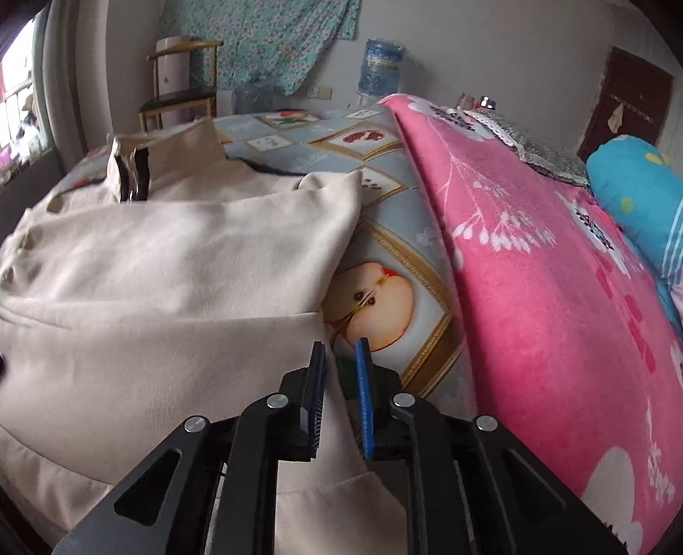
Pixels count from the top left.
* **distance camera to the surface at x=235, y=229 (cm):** 20.1
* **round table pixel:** no round table in view
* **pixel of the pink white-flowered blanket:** x=541, y=301
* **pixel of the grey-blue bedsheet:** x=387, y=239
